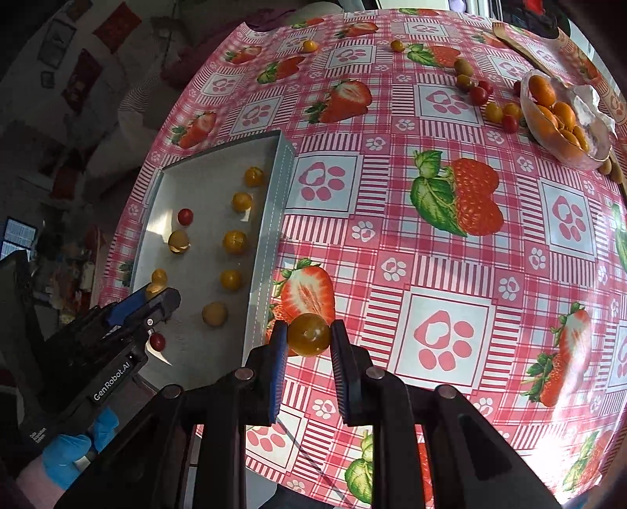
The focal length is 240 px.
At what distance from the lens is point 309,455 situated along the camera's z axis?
0.542 ft

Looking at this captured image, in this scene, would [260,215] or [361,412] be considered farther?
[260,215]

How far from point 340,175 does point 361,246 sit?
0.242 feet

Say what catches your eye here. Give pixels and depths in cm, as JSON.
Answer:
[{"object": "yellow tomato", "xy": [308, 334], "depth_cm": 11.1}, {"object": "tablecloth", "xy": [431, 274], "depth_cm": 16.4}]

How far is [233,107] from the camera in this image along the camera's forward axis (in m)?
0.321

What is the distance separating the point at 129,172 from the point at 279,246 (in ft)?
6.403

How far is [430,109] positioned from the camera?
19.0 cm

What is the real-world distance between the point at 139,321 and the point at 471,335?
0.238 meters

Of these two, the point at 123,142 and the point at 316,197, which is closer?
the point at 316,197

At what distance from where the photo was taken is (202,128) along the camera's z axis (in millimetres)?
334

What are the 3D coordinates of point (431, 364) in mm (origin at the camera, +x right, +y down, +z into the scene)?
(91, 71, 150)

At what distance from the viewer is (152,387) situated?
0.212 metres

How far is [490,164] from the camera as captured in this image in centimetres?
15.8

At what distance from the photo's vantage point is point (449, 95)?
0.184 meters

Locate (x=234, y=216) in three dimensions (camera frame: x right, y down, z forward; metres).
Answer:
(-0.079, -0.055, 0.247)

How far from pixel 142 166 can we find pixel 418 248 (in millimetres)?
384

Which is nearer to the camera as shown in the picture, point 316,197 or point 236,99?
point 316,197

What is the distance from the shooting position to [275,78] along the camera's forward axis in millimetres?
301
